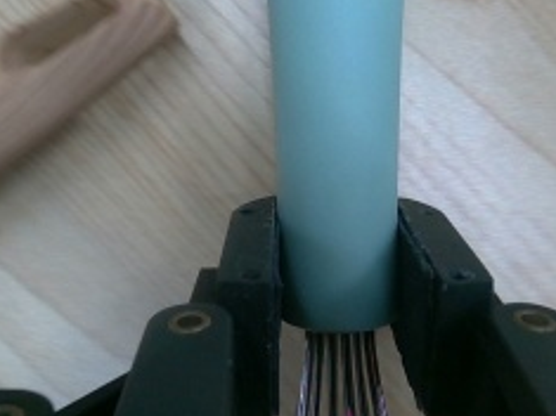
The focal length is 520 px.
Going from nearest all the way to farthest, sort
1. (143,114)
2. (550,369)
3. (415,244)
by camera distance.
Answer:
1. (550,369)
2. (415,244)
3. (143,114)

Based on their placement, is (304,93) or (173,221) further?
(173,221)

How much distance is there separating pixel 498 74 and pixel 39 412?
0.099 m

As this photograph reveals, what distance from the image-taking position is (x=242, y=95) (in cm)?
10.6

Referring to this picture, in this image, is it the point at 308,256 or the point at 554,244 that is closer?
the point at 308,256

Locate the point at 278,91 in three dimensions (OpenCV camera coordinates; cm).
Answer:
(0.0, -1.9, 8.2)

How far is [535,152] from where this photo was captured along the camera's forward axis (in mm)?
105

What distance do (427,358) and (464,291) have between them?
0.48 inches

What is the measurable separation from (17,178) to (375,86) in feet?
0.252

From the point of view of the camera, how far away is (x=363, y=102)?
0.256 feet

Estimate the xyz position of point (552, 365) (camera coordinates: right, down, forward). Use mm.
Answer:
(34, 19, 61)

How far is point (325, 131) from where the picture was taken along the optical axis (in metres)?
0.079

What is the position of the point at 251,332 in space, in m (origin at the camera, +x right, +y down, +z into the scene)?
(-0.004, 0.018, 0.073)

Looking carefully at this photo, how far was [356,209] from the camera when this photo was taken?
3.19 inches

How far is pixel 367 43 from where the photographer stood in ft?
0.252

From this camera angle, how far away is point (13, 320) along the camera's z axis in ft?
0.372

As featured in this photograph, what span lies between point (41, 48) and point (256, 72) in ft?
0.129

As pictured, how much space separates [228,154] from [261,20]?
28mm

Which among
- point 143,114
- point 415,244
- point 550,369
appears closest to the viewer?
point 550,369

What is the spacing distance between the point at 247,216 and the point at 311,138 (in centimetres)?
1.8

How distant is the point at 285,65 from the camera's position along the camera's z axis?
0.263 ft

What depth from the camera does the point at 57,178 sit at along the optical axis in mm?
110

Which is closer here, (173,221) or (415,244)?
(415,244)
